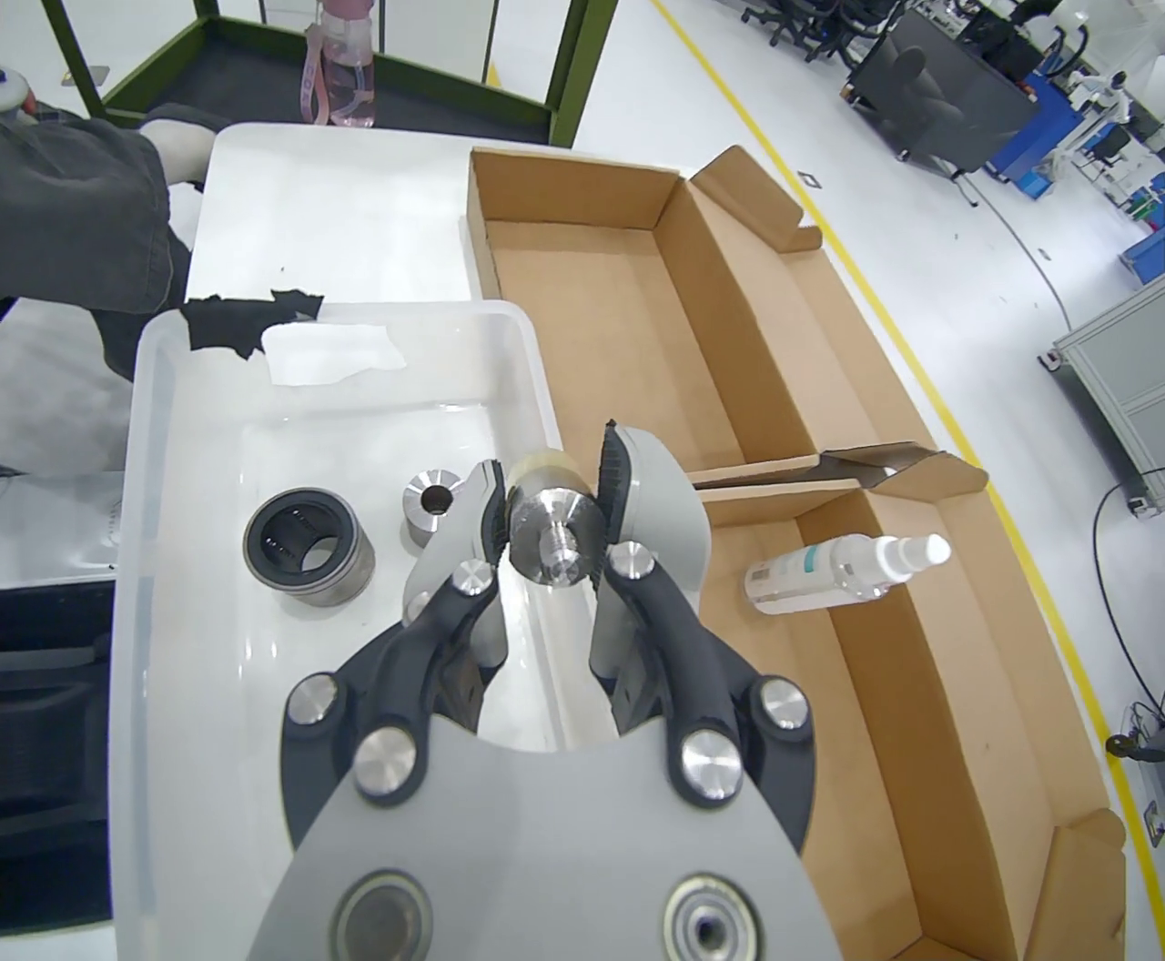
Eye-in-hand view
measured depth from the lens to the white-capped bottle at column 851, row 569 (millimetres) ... 244
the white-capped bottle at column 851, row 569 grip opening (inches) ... 1.6
